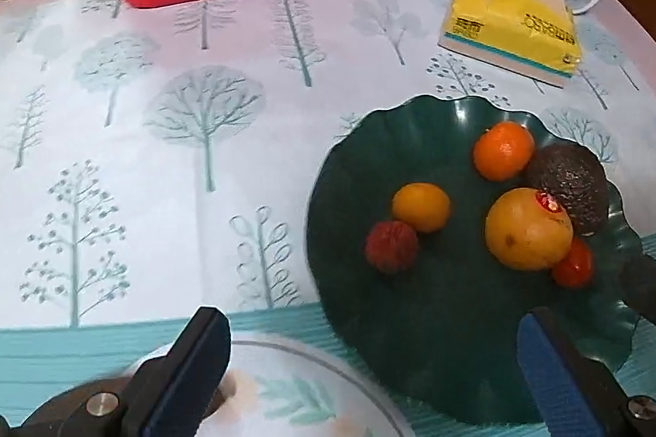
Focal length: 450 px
Which one is farther, camera-wise: the small yellow-orange fruit seen at (420, 205) or the yellow tissue box seen at (510, 25)?
=> the yellow tissue box
How far do you reckon the dark green scalloped plate seen at (444, 346) is from the small tomato seen at (574, 264)? Roughly is fine.
=> 4 inches
Compared to 0.8 inches, is the red lychee seen at (391, 245) wider?
=> yes
camera to the red lychee seen at (391, 245) distance pls
Roughly is fine.
=> 10 inches
I'm trying to figure out if the tangerine seen at (504, 151) or the sticker seen at (549, 202) is closer to the camera. Which?
=> the sticker
